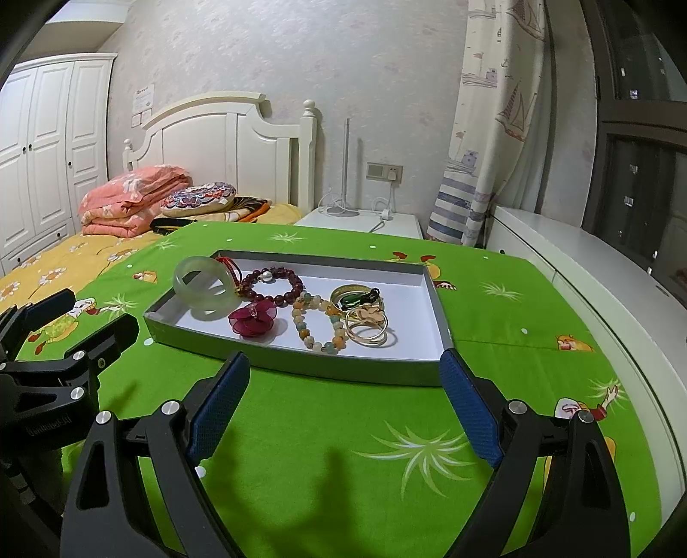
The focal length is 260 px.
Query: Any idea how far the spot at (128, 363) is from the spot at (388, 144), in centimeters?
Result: 129.6 centimeters
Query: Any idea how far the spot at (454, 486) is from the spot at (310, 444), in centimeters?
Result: 10.3 centimeters
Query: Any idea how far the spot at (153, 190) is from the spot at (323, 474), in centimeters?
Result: 151.2 centimeters
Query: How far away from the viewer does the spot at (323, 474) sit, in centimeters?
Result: 13.6 centimeters
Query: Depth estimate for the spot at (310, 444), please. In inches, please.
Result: 6.1 inches
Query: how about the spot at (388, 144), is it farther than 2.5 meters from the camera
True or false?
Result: false
